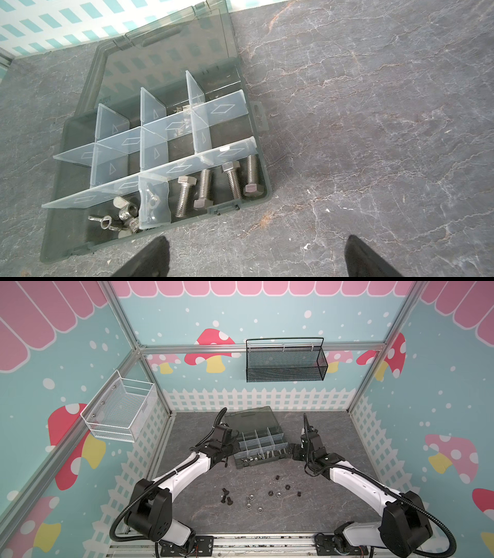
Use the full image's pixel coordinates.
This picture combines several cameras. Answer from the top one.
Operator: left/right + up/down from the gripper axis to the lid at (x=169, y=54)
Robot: Left: 17.1 centimeters, up: 7.5 centimeters
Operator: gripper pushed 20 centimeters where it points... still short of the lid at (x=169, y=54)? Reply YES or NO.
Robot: YES
